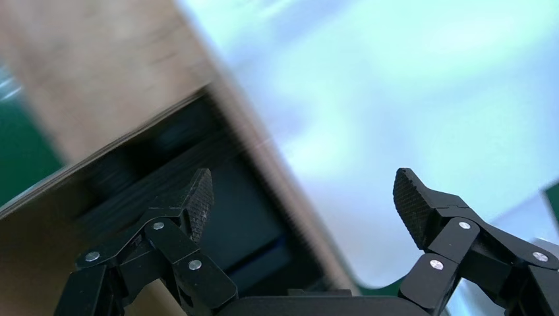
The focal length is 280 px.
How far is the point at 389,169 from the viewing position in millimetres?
284

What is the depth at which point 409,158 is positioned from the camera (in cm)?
28.5
